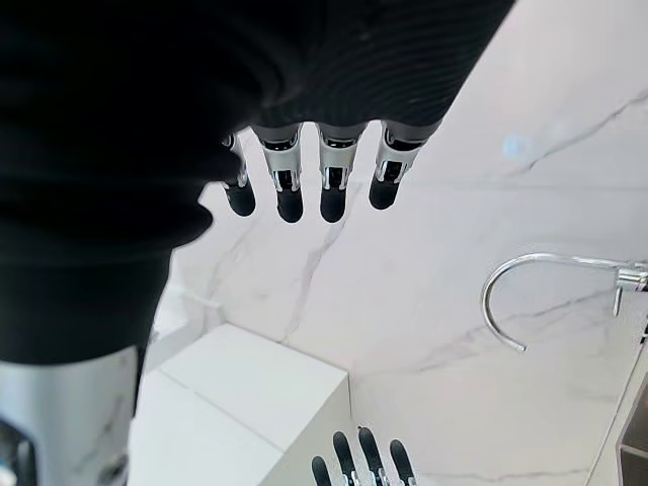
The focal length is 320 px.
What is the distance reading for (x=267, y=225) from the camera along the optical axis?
106.4cm

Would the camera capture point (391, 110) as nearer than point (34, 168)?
No

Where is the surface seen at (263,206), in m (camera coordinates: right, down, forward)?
(-0.143, -0.174, 1.043)

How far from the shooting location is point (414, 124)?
73mm

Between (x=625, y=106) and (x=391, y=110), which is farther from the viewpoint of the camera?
(x=625, y=106)

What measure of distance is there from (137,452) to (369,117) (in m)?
1.08

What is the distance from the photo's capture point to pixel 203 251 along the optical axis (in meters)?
1.31

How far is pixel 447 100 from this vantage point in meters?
0.07

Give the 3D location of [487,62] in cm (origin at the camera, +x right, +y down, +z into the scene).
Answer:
(37.1, -40.5, 65.3)

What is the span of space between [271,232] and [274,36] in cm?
102.9

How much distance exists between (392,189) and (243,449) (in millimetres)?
892

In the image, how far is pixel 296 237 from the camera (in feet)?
3.32

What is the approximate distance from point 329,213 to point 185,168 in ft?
0.45

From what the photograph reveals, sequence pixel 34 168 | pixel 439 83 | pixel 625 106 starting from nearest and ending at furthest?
pixel 34 168 < pixel 439 83 < pixel 625 106

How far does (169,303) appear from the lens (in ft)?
5.24

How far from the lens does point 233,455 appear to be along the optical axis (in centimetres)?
83.4

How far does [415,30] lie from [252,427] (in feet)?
3.28

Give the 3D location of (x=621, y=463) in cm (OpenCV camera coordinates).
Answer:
(60.4, 39.3, 59.4)

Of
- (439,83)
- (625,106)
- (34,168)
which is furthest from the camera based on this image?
(625,106)

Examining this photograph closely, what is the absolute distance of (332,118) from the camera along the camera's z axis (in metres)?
0.07

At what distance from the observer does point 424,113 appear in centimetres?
6.9

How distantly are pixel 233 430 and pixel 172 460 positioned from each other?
16.3 centimetres

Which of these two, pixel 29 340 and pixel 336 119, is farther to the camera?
pixel 336 119
